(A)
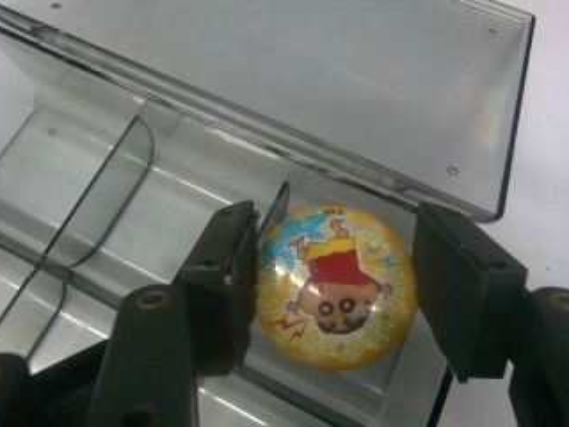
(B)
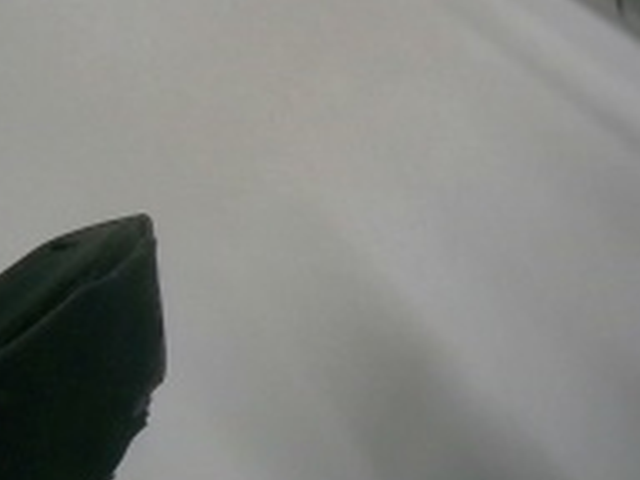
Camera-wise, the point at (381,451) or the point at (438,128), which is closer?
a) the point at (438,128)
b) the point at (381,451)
b
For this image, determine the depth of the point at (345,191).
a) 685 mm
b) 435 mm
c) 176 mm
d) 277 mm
c
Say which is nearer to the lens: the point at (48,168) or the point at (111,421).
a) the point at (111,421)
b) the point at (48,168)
a
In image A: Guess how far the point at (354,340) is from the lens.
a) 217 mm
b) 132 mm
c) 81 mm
c
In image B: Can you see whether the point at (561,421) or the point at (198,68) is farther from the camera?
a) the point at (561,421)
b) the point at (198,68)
b
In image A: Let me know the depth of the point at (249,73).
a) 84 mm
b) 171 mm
b
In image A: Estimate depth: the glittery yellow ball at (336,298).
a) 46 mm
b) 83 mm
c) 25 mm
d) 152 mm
b
